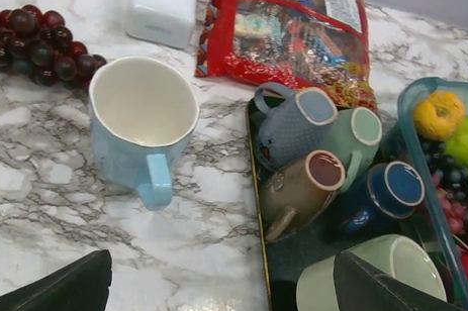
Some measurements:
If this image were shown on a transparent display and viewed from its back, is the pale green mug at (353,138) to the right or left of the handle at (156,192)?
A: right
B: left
B
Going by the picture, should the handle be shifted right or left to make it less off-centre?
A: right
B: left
A
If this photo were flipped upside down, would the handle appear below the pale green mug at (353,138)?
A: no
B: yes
A
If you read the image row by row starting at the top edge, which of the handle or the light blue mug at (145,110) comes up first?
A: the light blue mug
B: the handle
A
